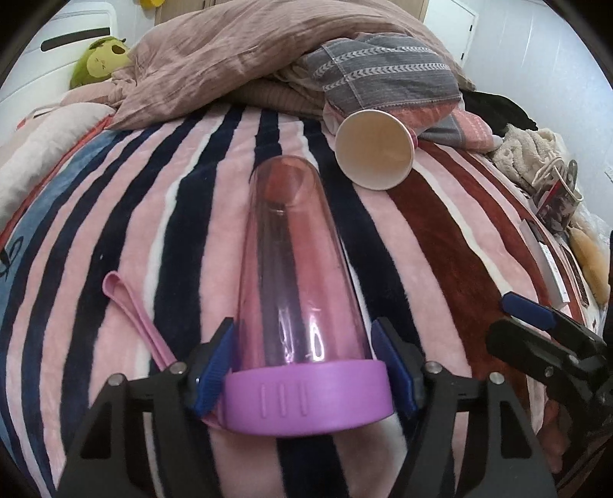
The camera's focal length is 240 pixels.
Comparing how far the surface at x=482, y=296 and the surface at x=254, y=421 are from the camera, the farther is the surface at x=482, y=296.
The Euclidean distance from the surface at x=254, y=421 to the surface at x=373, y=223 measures 173 millimeters.
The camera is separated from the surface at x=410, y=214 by 207 millimeters.
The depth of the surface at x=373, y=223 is 193 millimeters.
